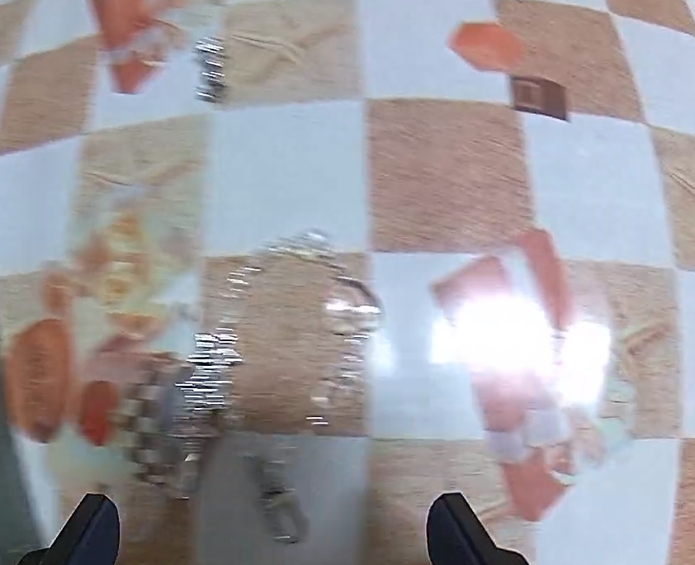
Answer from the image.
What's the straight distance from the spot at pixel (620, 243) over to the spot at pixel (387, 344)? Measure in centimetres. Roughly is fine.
10 cm
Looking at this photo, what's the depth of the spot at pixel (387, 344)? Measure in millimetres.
178 mm
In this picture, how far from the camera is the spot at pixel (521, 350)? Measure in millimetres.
175 mm
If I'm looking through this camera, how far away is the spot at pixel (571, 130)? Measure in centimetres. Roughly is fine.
19 cm
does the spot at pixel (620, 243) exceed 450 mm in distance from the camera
no
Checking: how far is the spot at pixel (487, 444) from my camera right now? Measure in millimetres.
168 mm
